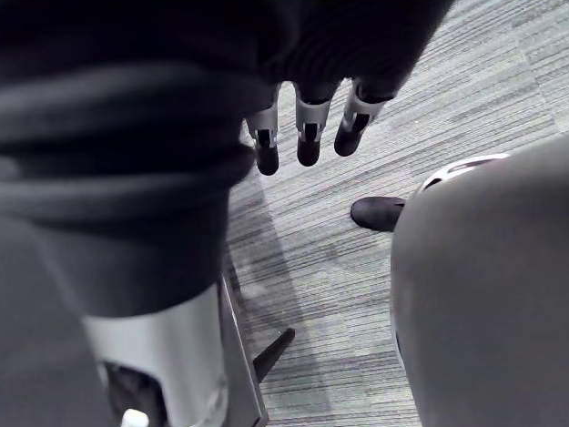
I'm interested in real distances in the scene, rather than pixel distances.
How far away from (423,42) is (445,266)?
0.413 feet

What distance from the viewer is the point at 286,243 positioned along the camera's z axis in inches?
25.58

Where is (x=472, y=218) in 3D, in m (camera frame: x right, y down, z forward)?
(0.105, 0.003, 0.157)

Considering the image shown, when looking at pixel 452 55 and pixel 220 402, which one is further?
pixel 452 55

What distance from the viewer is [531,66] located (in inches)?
19.16

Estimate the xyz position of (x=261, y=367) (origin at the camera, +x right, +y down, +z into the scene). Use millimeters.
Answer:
(-43, 290, 508)

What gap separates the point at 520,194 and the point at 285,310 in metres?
0.567

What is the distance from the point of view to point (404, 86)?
566mm

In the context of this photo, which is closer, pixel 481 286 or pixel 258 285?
pixel 481 286

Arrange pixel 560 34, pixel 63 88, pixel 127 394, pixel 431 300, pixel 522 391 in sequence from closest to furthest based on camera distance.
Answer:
pixel 63 88 < pixel 127 394 < pixel 522 391 < pixel 431 300 < pixel 560 34

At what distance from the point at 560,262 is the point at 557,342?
0.034 m

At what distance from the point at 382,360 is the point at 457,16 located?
68.4cm

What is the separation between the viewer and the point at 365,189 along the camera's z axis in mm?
587

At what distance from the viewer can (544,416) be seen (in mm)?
112

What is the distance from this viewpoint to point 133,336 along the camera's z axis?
5.9 cm

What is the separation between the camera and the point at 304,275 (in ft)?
2.067

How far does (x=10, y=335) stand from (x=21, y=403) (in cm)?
4.7

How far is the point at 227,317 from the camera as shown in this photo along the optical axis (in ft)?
1.366

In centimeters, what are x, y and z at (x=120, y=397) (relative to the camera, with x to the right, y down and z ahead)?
(-4.2, 4.7, 6.7)

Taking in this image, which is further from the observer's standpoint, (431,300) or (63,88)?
(431,300)

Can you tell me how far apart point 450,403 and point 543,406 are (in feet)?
0.147

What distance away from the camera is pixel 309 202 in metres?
0.633

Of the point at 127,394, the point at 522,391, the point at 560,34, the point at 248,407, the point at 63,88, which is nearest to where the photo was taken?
the point at 63,88
